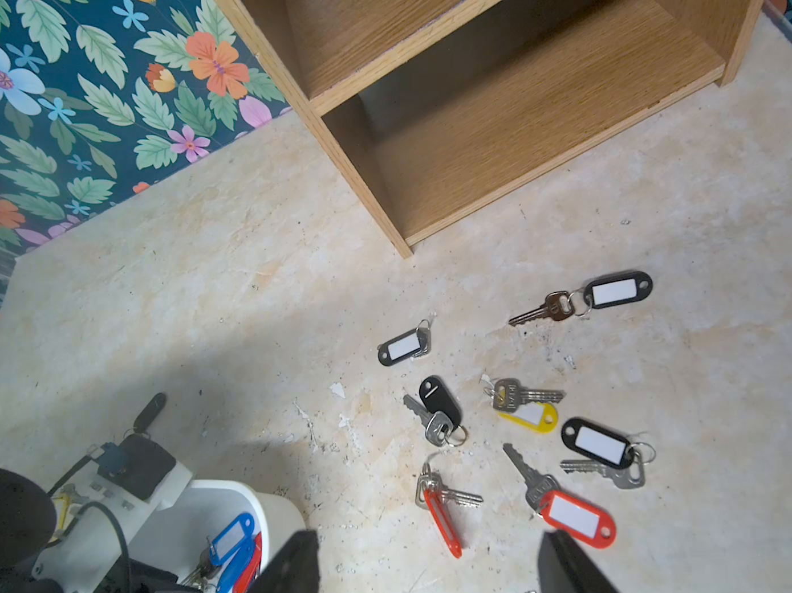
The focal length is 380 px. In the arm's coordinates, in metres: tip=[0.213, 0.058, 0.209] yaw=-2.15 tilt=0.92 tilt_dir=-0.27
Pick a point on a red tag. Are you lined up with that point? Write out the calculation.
Red tag: at (569, 514)
Going straight down, the gripper lands at: (527, 524)
Offset right in the image ≈ 0.028 m
Offset up in the image ≈ 0.006 m
Image right, in the arm's axes = (cos(yaw), sin(yaw)) = (cos(-2.15), sin(-2.15)) = (-0.547, -0.837)
Image up, in the arm's axes = (-sin(yaw), cos(yaw)) = (0.837, -0.547)
Move = offset right × image right + offset up × image up = 0.028 × (-0.547, -0.837) + 0.006 × (0.837, -0.547) = (-0.010, -0.027) m
Target = tip + move = (0.213, 0.058) + (-0.010, -0.027) = (0.203, 0.031) m
Distance to move = √((-0.010)² + (-0.027)²) = 0.029 m
Lined up (within 0.02 m)? 0.029 ≥ 0.02, so no
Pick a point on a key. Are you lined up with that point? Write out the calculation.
Key: at (557, 307)
Going straight down, the gripper lands at: (527, 524)
Offset right in the image ≈ 0.040 m
Offset up in the image ≈ 0.151 m
Image right, in the arm's axes = (cos(yaw), sin(yaw)) = (cos(-2.15), sin(-2.15)) = (-0.547, -0.837)
Image up, in the arm's axes = (-sin(yaw), cos(yaw)) = (0.837, -0.547)
Move = offset right × image right + offset up × image up = 0.040 × (-0.547, -0.837) + 0.151 × (0.837, -0.547) = (0.105, -0.116) m
Target = tip + move = (0.213, 0.058) + (0.105, -0.116) = (0.318, -0.058) m
Distance to move = √(0.105² + (-0.116)²) = 0.156 m
Lined up (within 0.02 m)? 0.156 ≥ 0.02, so no
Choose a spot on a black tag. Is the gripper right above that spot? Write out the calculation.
Black tag: at (436, 397)
Going straight down, the gripper lands at: (527, 524)
Offset right in the image ≈ -0.064 m
Offset up in the image ≈ 0.089 m
Image right, in the arm's axes = (cos(yaw), sin(yaw)) = (cos(-2.15), sin(-2.15)) = (-0.547, -0.837)
Image up, in the arm's axes = (-sin(yaw), cos(yaw)) = (0.837, -0.547)
Move = offset right × image right + offset up × image up = -0.064 × (-0.547, -0.837) + 0.089 × (0.837, -0.547) = (0.110, 0.005) m
Target = tip + move = (0.213, 0.058) + (0.110, 0.005) = (0.323, 0.063) m
Distance to move = √(0.110² + 0.005²) = 0.110 m
Lined up (within 0.02 m)? 0.110 ≥ 0.02, so no
